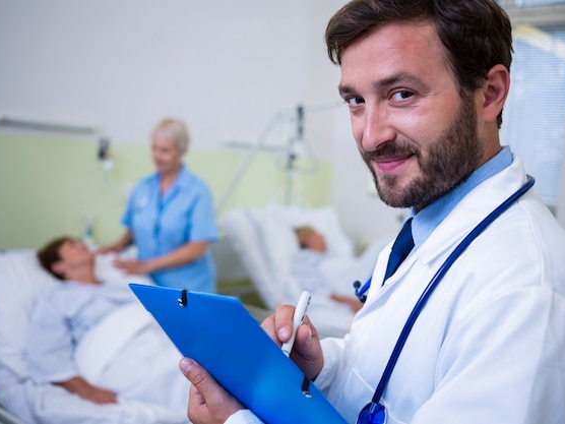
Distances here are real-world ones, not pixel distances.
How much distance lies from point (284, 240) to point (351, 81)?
7.18 ft

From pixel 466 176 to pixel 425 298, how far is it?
0.71 ft

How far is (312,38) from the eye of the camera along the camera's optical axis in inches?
146

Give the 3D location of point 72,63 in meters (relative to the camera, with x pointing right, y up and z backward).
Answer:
(-1.03, 0.73, -2.66)

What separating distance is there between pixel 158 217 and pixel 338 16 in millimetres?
1794

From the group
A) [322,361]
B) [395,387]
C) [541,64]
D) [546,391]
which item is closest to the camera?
[546,391]

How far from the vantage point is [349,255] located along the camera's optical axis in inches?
127

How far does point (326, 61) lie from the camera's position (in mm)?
3553

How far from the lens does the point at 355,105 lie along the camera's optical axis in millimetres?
896

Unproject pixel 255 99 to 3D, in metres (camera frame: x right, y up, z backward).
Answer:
(-0.18, 0.74, -3.55)

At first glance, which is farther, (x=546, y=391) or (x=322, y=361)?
(x=322, y=361)

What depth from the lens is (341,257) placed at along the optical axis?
3.17 meters

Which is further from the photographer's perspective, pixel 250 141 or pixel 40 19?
pixel 250 141

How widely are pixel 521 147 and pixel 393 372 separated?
2.64 ft

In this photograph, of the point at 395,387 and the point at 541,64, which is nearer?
the point at 395,387

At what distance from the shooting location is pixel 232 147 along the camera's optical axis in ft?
11.4

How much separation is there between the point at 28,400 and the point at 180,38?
2.13 m

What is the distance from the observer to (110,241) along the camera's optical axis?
292 centimetres

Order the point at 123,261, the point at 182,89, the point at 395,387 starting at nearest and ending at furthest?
the point at 395,387 → the point at 123,261 → the point at 182,89

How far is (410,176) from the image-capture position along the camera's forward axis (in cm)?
83

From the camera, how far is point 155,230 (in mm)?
2501

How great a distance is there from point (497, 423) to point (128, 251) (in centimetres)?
235

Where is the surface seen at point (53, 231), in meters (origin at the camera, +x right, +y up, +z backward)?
(-1.12, -0.09, -2.67)
